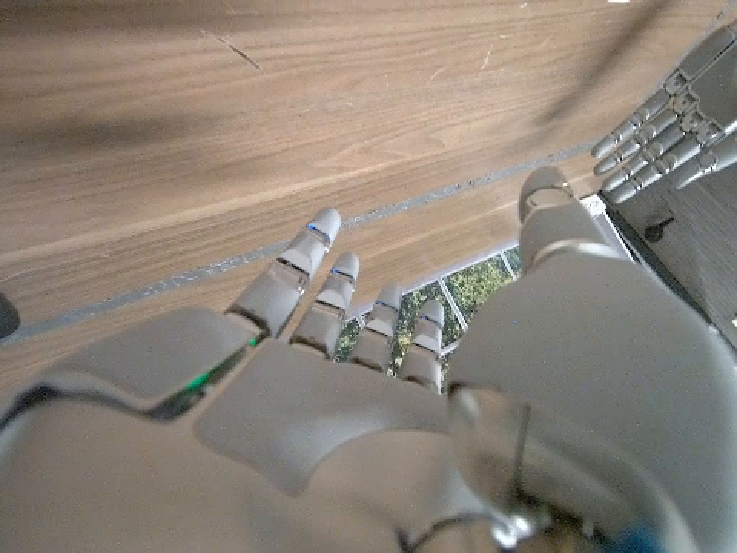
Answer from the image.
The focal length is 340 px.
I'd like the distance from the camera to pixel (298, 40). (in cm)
23.0 cm
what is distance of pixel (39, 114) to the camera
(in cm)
19.5 cm
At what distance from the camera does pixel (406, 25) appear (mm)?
259 mm
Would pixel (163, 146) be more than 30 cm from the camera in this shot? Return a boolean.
False
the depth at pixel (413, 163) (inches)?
15.8 in
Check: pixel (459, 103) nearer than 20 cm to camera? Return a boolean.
False
